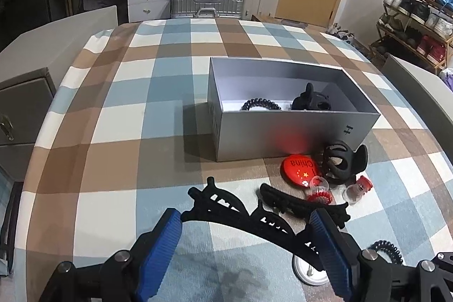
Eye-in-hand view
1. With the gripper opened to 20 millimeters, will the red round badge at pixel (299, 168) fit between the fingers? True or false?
False
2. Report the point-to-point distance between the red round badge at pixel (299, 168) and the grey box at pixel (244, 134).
69 millimeters
